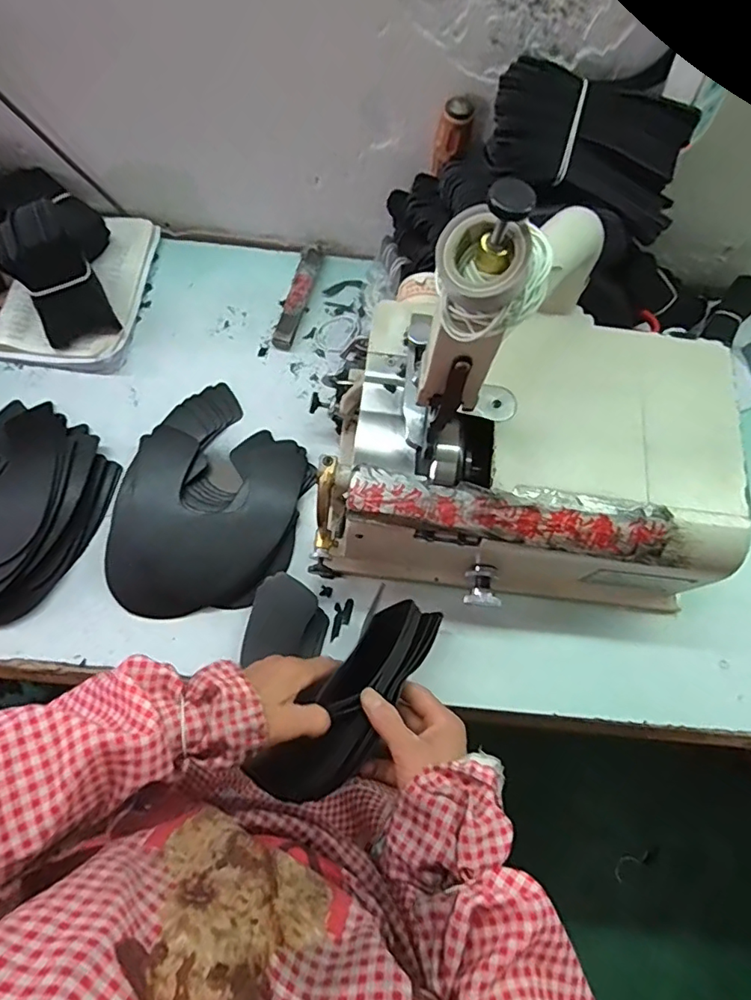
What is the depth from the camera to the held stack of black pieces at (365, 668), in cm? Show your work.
Edges: (430, 612), (281, 800)
Actual size across the view ≈ 20.4 cm
Size in pixels = sqrt((430 - 281)^2 + (800 - 612)^2) = 240 px
Focal length ≈ 540 px
Depth = focal length * actual size / size in pixels = 540 * 20.4 / 240 = 45.9 cm
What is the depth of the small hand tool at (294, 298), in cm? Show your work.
Edges: (317, 246), (279, 350)
Actual size across the view ≈ 13.8 cm
Size in pixels = sqrt((317 - 279)^2 + (350 - 246)^2) = 111 px
Depth = focal length * actual size / size in pixels = 540 * 13.8 / 111 = 67.1 cm
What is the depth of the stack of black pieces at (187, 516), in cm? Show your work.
Edges: (209, 385), (209, 609)
Actual size across the view ≈ 24.3 cm
Size in pixels = 609 - 385 = 224 px
Depth = focal length * actual size / size in pixels = 540 * 24.3 / 224 = 58.6 cm
